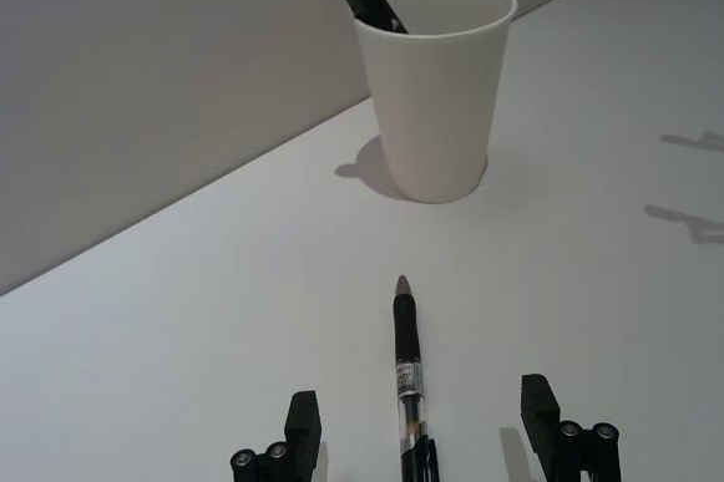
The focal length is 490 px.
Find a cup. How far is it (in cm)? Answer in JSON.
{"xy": [433, 76], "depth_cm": 25.0}
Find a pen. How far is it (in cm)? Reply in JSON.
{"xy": [419, 455], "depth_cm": 19.1}
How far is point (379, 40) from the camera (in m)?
0.244
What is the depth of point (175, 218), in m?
0.323
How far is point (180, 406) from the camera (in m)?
0.223
